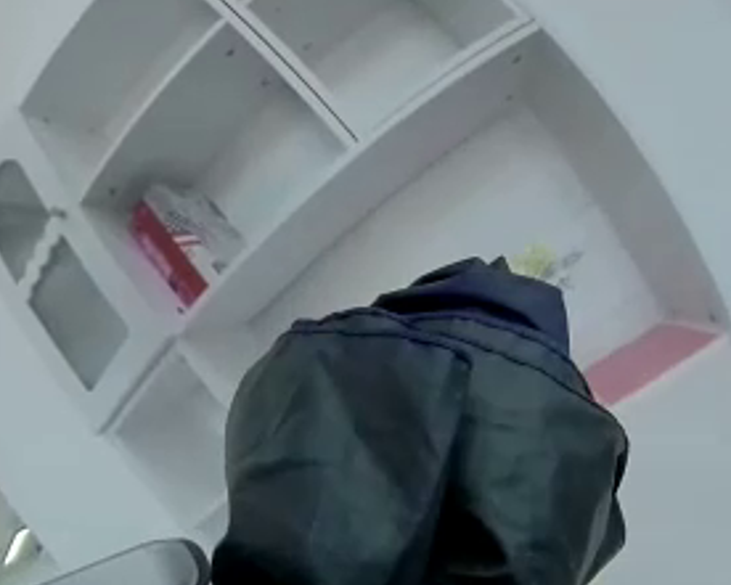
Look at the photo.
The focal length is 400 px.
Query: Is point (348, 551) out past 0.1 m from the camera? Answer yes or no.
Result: no
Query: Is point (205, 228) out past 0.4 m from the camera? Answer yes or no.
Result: yes
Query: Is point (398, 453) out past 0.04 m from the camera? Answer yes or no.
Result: yes
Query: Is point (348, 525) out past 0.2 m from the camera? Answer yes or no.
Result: no
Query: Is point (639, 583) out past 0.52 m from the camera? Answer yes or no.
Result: no
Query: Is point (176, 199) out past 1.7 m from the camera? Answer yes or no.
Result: no
